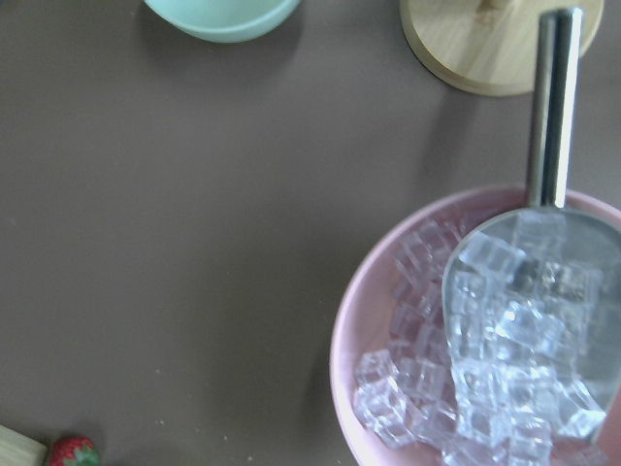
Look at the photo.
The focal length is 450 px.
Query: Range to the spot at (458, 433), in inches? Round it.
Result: ~10 inches
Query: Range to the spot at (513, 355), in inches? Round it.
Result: ~10 inches
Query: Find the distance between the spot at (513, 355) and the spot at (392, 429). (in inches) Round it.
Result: ~3 inches
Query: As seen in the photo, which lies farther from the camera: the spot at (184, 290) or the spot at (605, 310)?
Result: The spot at (184, 290)
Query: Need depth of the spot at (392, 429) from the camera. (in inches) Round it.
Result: ~11 inches
